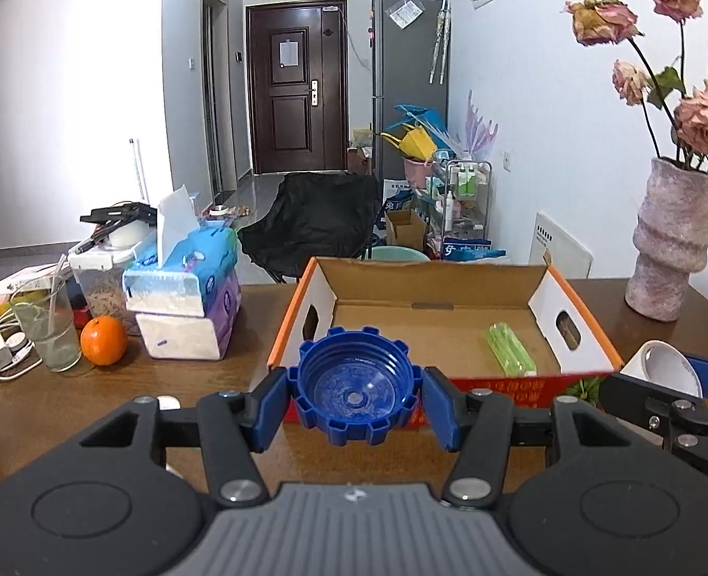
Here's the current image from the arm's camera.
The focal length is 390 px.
farther one between the surface at <492, 212> and the surface at <320, 100>:
the surface at <320, 100>
point-to-point distance the surface at <320, 100>–the surface at <379, 108>:
1.78m
depth of the surface at <325, 66>:
3.97m
the surface at <525, 225> depth estimate:
1.55m
